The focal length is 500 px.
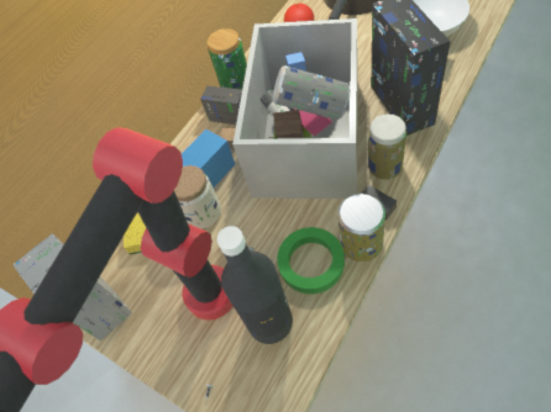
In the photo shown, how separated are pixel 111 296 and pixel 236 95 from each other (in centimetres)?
46.2

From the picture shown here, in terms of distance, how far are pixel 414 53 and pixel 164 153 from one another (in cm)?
47.7

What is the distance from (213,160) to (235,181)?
0.236 feet

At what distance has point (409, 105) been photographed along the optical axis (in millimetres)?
904

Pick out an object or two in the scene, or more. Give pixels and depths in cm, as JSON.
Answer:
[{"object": "can", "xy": [361, 227], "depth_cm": 77.1}, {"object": "jar", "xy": [198, 197], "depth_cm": 86.0}]

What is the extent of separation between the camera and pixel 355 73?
85.8 centimetres

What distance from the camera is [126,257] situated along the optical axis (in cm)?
93.3

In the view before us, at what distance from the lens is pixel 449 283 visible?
1660 mm

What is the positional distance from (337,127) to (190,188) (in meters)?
0.344

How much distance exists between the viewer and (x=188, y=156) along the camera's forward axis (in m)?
0.936

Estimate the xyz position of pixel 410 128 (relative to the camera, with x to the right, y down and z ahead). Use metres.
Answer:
(0.265, -0.151, 0.966)

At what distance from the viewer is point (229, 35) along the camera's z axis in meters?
1.018

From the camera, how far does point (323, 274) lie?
2.733 ft

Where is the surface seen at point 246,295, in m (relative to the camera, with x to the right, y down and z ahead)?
(-0.037, 0.115, 0.644)

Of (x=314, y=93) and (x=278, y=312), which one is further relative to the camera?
(x=314, y=93)

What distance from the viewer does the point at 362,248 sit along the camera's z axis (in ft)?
2.663
